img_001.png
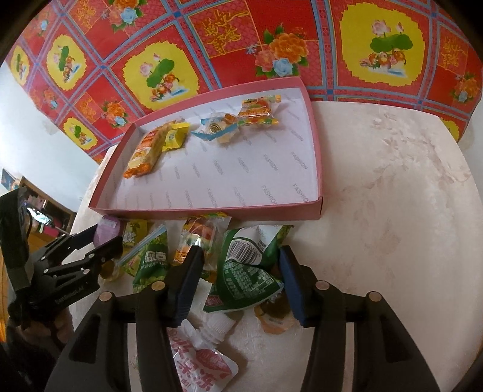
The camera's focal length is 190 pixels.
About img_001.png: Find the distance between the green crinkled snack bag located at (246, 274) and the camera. Around 4 inches.
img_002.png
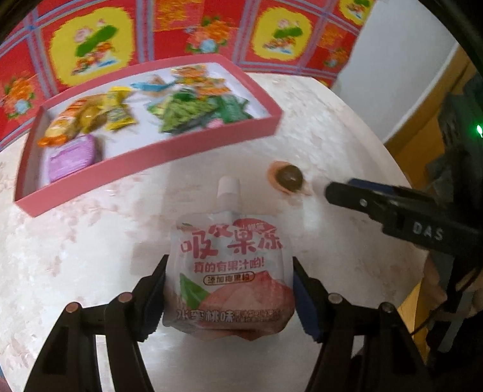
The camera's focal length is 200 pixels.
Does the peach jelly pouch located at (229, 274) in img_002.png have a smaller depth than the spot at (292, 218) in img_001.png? Yes.
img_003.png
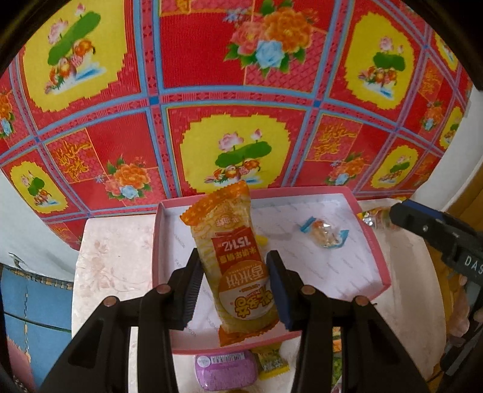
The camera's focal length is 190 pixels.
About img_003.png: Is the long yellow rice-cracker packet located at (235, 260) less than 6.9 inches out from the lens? Yes.
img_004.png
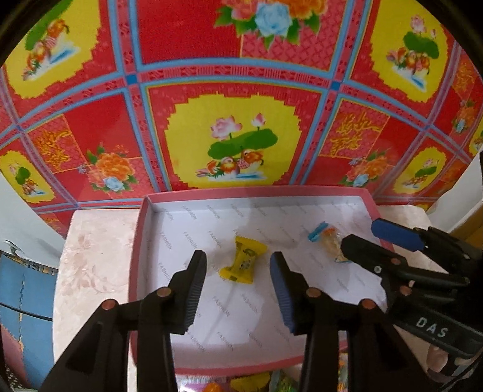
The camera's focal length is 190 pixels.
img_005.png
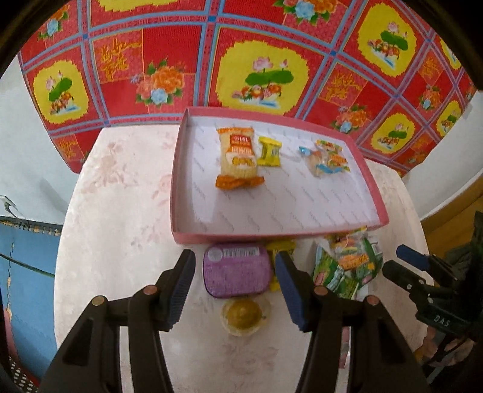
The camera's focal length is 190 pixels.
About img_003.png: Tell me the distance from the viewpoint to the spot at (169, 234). Around 9 inches.
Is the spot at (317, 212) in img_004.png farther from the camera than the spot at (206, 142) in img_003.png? Yes.
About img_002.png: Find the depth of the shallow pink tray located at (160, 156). Around 6 inches.
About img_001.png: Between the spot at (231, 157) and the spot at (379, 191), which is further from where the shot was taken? The spot at (231, 157).
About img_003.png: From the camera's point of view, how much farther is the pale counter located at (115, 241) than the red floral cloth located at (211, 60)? Around 4 inches.
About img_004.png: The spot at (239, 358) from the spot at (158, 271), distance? Around 5 inches.
